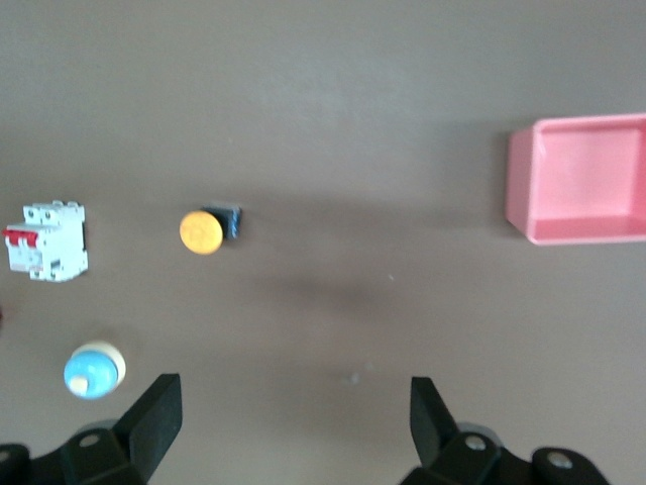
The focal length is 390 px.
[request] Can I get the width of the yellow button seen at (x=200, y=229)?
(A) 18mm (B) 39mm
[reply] B
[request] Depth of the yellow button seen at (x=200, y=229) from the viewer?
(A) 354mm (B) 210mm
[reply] A
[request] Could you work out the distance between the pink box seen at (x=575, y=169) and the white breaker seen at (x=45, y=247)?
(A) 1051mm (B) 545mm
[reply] B
